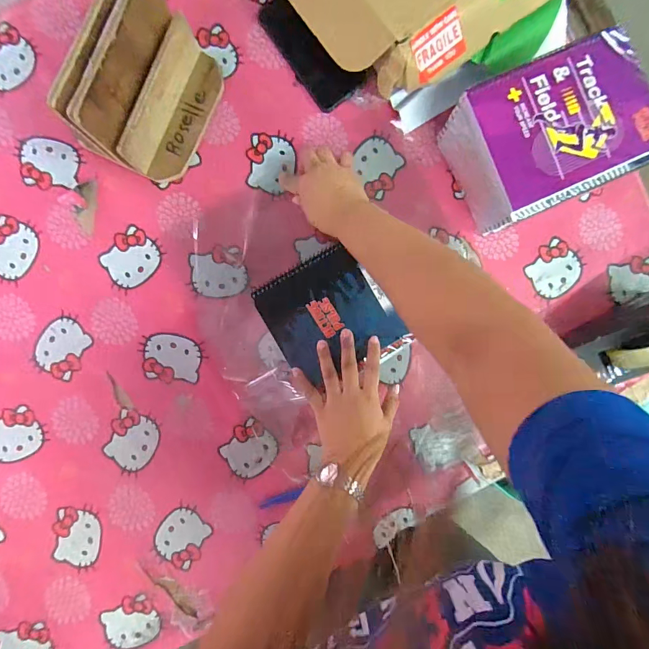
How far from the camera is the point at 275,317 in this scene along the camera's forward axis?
483 mm

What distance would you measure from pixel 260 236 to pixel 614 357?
494 mm

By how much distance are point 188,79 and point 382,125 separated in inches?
10.76

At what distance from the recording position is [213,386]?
1.759 ft

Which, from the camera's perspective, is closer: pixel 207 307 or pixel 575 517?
pixel 575 517

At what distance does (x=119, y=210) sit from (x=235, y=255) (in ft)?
0.569

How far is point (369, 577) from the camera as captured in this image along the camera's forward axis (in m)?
0.492

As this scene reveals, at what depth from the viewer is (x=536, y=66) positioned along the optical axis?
0.433 metres

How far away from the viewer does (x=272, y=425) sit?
0.535 metres

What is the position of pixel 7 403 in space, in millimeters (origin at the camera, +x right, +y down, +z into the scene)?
(-444, 115, 532)

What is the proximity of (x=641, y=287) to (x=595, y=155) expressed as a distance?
0.759 ft

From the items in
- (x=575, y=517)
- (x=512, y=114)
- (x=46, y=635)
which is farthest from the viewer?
(x=46, y=635)

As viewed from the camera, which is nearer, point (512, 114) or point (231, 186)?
point (512, 114)

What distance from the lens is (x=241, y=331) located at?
0.542 metres

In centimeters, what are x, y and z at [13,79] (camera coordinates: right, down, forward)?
(-42.9, -33.5, 55.7)

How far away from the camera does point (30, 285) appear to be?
21.43 inches

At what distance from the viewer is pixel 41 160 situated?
21.66 inches

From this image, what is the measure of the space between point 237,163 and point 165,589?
0.616 metres

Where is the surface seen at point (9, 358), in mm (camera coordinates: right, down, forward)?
(-442, 51, 537)

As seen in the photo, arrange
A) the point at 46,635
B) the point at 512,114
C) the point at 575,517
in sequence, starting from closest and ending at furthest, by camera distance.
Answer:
the point at 575,517 < the point at 512,114 < the point at 46,635

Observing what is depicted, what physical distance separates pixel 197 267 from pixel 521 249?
468mm

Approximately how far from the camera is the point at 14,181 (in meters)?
0.549

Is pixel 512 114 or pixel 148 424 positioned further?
pixel 148 424
